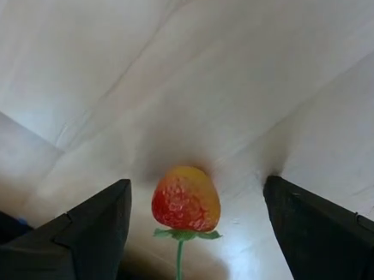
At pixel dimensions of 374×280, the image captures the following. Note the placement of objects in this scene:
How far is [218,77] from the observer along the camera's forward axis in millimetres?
83

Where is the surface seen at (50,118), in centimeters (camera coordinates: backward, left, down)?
(-9.4, 4.8, -0.8)

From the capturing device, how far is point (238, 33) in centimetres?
7.5

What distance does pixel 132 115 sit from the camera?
0.302 feet

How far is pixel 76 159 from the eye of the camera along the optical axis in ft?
0.344

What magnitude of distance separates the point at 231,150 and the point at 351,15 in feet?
0.167

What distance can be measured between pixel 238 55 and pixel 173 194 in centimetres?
4.9

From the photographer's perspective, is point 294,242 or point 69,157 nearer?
point 294,242

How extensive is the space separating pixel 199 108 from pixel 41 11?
0.053 m

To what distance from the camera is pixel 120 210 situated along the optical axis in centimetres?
8.6

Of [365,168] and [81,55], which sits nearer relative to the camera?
[81,55]

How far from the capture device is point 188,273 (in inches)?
5.98

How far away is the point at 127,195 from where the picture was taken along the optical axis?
0.093 meters

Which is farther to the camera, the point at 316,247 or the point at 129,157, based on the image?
the point at 129,157

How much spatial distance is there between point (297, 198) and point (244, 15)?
0.054m

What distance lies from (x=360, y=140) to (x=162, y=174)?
0.069m

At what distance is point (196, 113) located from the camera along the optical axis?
0.298ft

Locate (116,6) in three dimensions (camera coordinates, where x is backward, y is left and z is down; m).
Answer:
(-0.072, 0.019, -0.035)

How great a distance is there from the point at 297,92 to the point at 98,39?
60mm

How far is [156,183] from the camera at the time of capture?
11.1cm

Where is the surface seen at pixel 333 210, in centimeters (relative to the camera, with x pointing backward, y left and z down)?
(-7.6, -3.8, 1.9)
